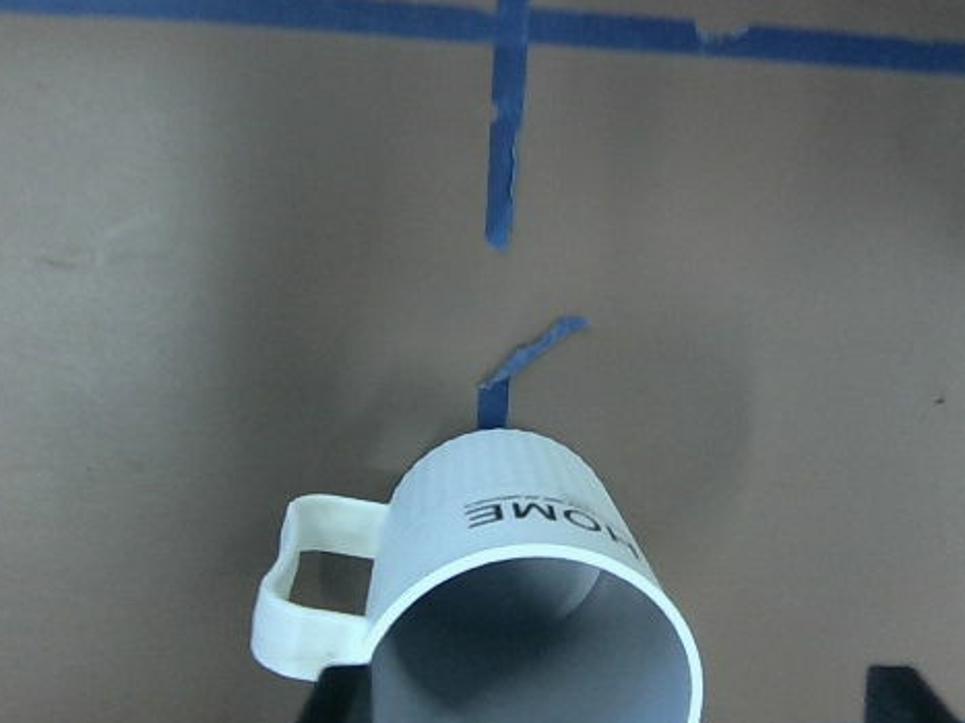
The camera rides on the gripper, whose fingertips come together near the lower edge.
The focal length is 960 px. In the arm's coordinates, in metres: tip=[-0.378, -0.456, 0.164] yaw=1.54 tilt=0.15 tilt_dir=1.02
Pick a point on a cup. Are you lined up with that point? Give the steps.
Cup: pixel (517, 719)
Where the gripper would land: (555, 553)
Gap right in the image ≈ -0.006 m
Gap up in the image ≈ -0.069 m
Image right, in the arm's axes = (cos(yaw), sin(yaw)) = (cos(1.54), sin(1.54)) = (0.031, 1.000)
Image up, in the arm's axes = (-sin(yaw), cos(yaw)) = (-1.000, 0.031)
Move = gap right · image right + gap up · image up = -0.006 · (0.031, 1.000) + (-0.069) · (-1.000, 0.031) = (0.069, -0.008) m
Target = tip + move = (-0.378, -0.456) + (0.069, -0.008) = (-0.309, -0.464) m
Length of the move = √(0.069² + (-0.008)²) = 0.069 m
Lined up (within 0.02 m)? 0.069 ≥ 0.02, so no
